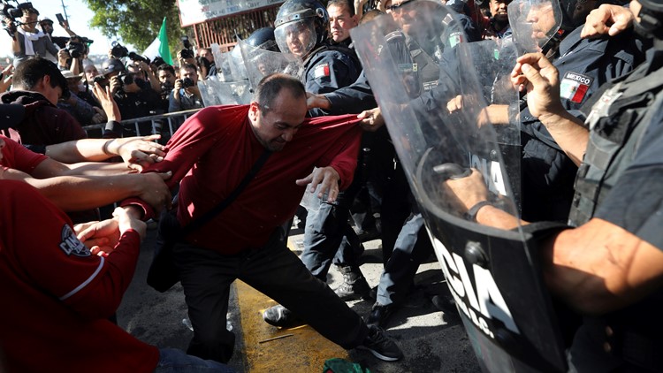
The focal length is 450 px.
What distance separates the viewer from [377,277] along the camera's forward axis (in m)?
3.71

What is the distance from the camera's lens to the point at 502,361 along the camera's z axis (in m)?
1.11

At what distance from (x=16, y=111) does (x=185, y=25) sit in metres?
16.5

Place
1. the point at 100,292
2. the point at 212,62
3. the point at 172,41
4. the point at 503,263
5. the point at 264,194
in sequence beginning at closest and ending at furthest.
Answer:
the point at 503,263 < the point at 100,292 < the point at 264,194 < the point at 212,62 < the point at 172,41

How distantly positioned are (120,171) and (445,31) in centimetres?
177

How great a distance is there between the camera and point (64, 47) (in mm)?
8539

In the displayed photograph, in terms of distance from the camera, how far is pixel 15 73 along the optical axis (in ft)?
10.6

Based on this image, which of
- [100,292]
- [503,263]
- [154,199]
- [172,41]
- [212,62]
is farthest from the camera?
[172,41]

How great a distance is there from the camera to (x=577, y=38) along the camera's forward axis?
2523mm

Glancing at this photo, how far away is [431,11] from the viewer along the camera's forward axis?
1.25m

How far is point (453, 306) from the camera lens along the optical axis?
306 centimetres

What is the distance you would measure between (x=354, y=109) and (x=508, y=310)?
91.3 inches

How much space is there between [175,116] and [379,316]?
3.99m

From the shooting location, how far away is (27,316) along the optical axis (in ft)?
4.31

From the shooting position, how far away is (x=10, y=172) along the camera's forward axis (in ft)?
6.29

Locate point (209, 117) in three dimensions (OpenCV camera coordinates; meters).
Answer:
(-0.66, -0.37, 2.43)

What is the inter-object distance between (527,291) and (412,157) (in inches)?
16.6

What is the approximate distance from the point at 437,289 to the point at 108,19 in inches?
1052

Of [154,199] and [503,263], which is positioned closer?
[503,263]

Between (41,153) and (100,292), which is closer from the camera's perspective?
(100,292)

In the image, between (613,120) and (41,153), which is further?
(41,153)

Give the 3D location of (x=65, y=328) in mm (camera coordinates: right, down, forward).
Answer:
(-816, 436, 1390)

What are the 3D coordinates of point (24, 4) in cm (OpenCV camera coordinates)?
(-479, -284, 706)
